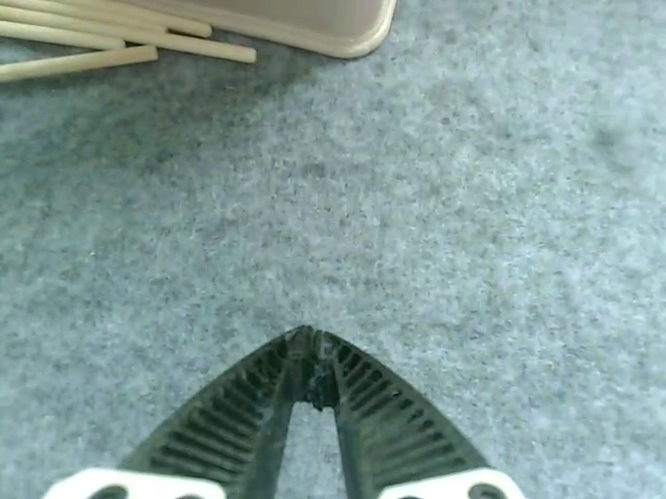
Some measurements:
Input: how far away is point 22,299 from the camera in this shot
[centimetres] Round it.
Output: 15 cm
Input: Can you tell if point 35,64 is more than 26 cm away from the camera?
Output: no
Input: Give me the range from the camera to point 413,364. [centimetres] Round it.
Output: 15 cm
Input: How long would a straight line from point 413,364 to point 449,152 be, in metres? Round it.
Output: 0.08 m
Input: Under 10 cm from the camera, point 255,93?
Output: no
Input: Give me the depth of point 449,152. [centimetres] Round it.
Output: 18 cm
